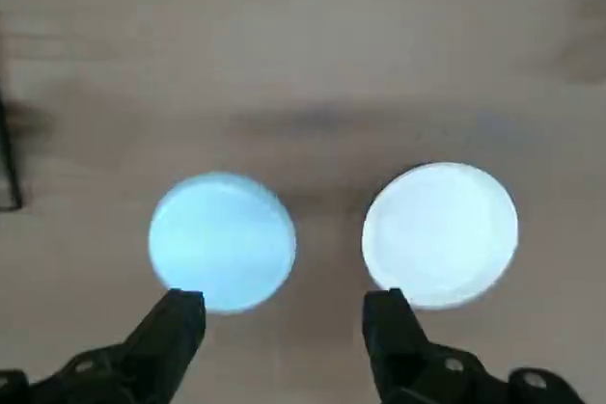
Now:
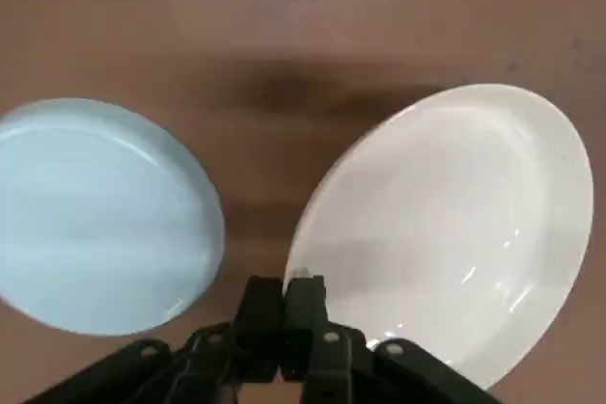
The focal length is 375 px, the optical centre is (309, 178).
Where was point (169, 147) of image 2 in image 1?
[265, 195]
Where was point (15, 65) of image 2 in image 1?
[182, 160]
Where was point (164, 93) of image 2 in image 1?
[259, 166]
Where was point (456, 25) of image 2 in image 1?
[412, 116]
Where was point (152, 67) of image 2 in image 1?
[252, 153]
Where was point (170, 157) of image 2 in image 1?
[266, 201]
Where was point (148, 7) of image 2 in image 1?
[250, 124]
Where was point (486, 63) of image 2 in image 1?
[432, 133]
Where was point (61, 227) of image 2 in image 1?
[207, 244]
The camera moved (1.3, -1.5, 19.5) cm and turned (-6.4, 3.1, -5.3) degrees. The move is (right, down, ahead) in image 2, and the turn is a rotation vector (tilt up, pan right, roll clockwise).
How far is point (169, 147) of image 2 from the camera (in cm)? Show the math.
Same point in image 1: (265, 195)
Lens distortion: small
With the camera's turn undone = (265, 195) rotated by (6.4, -3.1, 5.3) degrees = (245, 148)
Parallax in x = 245 - 169 = 76 px
Pixels from centre = 245 - 309 = -64 px
Depth = (focal length · move right - pixels from centre · move ahead) / parallax = (375 · 1.3 - (-64) · 19.5) / 76 = (487.5 - (-1248)) / 76 = 1735.5 / 76 = 22.8 cm
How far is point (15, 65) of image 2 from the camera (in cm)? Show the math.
Same point in image 1: (182, 160)
Lens distortion: small
With the camera's turn undone = (182, 160) rotated by (6.4, -3.1, 5.3) degrees = (161, 104)
Parallax in x = 161 - 15 = 146 px
Pixels from centre = 161 - 309 = -148 px
Depth = (focal length · move right - pixels from centre · move ahead) / parallax = (375 · 1.3 - (-148) · 19.5) / 146 = (487.5 - (-2886)) / 146 = 3373.5 / 146 = 23.1 cm
